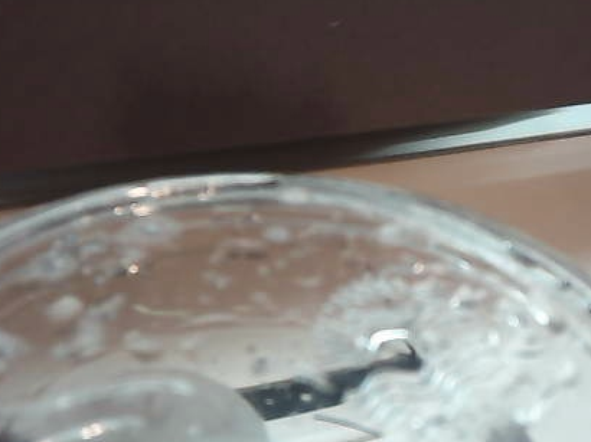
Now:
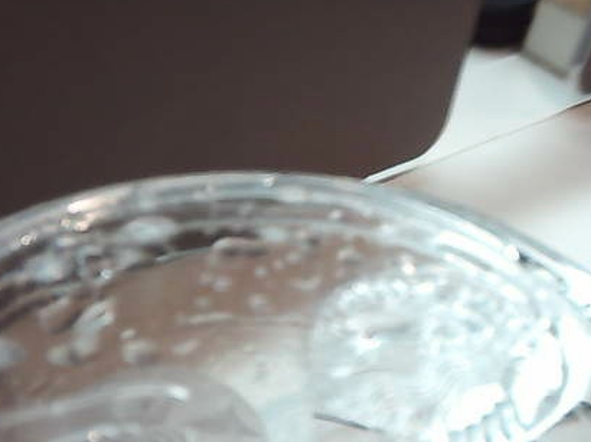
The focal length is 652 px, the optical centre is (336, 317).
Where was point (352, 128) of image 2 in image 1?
out of view
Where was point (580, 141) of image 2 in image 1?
out of view
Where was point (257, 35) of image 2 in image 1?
out of view
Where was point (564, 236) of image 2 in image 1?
out of view
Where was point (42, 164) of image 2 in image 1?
out of view
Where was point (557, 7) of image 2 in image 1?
out of view
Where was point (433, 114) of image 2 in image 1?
out of view
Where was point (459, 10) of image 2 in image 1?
out of view
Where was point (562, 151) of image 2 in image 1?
out of view
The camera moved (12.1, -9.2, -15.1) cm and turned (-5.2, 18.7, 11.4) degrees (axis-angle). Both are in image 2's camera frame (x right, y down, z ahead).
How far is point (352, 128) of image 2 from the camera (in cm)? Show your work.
Match in image 1: out of view, so can't triangulate
Depth by eye ≈ 52.3 cm
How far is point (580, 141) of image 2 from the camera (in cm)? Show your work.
Match in image 1: out of view, so can't triangulate
Depth by eye ≈ 69.3 cm
